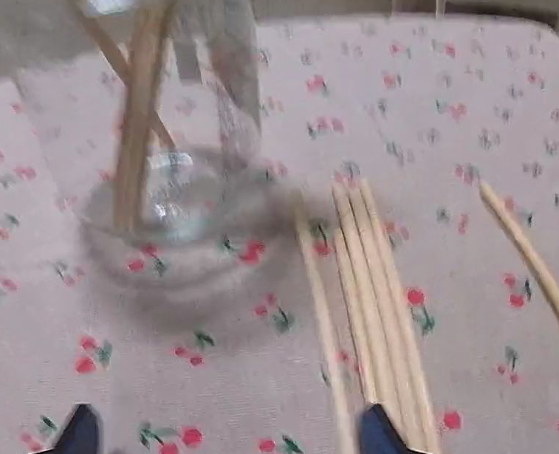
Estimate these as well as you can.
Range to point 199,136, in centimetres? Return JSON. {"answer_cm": 14.4}
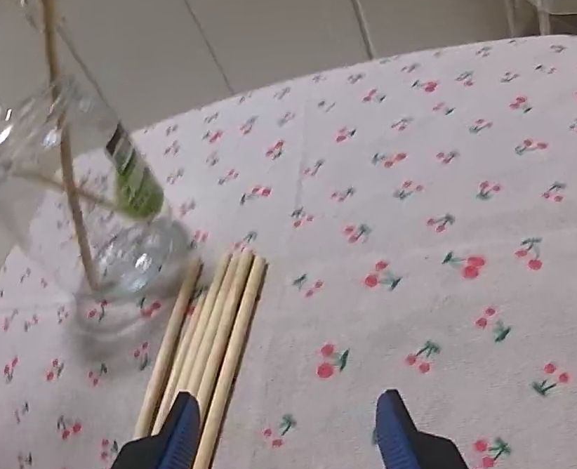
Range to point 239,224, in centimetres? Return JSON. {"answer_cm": 24.0}
